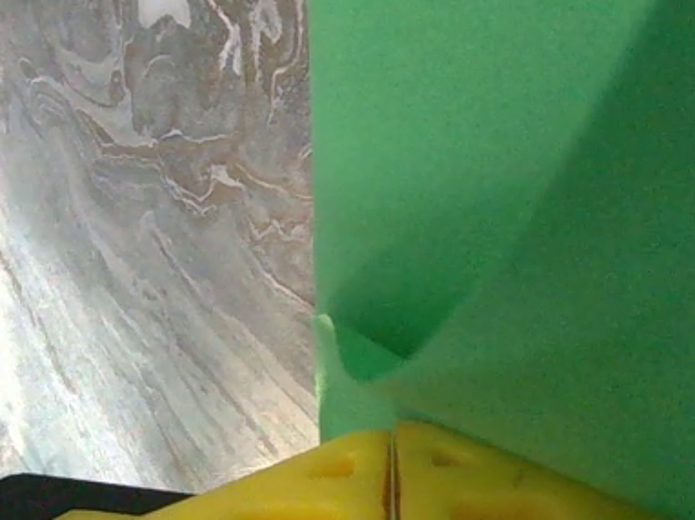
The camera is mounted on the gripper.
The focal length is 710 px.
[request] How far is the spot at pixel (x=639, y=362) from me, looking through this camera?
A) 261 mm
B) 65 mm
C) 130 mm
D) 32 mm
[reply] B) 65 mm
[request] How far is the spot at pixel (x=588, y=180) from me, looking through this camera?
A) 63 mm
B) 18 mm
C) 33 mm
[reply] A) 63 mm
[request] How far is the spot at pixel (x=293, y=128) from me, looking through this camera?
A) 64 mm
B) 103 mm
[reply] B) 103 mm
[request] How far is the spot at pixel (x=131, y=308) from me, looking through this camera?
A) 396 mm
B) 121 mm
C) 267 mm
D) 180 mm
[reply] D) 180 mm
